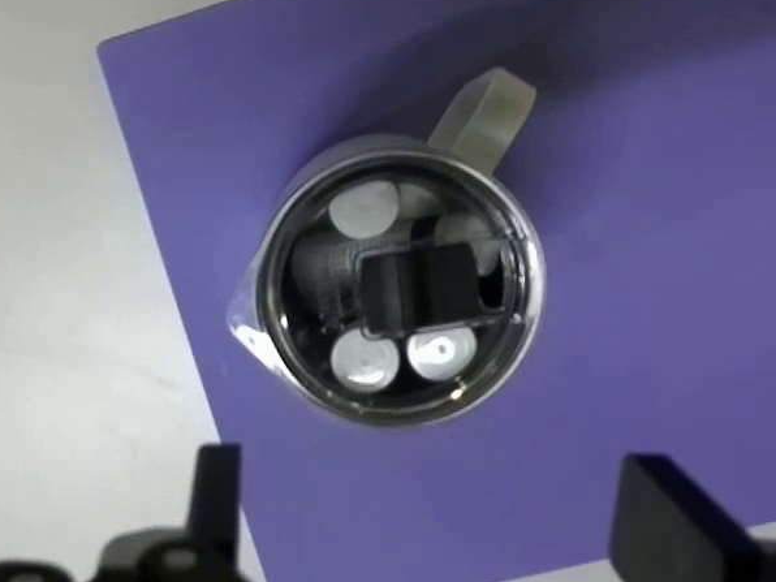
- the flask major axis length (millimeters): 122
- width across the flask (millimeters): 83
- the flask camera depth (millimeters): 295
